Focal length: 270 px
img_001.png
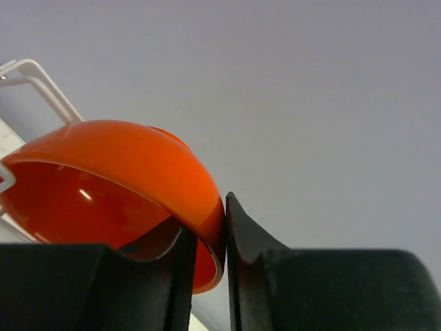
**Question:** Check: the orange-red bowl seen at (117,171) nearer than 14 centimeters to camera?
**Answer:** yes

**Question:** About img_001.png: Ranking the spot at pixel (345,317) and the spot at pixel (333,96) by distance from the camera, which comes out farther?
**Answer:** spot at pixel (333,96)

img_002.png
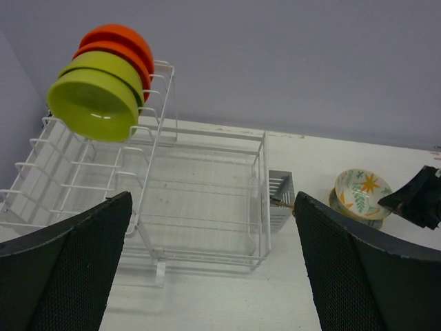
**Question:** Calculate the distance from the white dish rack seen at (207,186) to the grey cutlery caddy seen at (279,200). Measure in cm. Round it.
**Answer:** 19

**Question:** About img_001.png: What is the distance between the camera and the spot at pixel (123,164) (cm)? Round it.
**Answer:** 9

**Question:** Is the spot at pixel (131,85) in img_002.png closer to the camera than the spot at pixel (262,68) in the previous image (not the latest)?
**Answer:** no

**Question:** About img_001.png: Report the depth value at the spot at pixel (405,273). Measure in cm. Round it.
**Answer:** 3

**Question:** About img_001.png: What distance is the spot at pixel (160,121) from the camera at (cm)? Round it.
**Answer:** 30

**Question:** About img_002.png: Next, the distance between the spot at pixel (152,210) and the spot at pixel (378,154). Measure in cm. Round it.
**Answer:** 63

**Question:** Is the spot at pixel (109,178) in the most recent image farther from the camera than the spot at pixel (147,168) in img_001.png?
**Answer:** yes

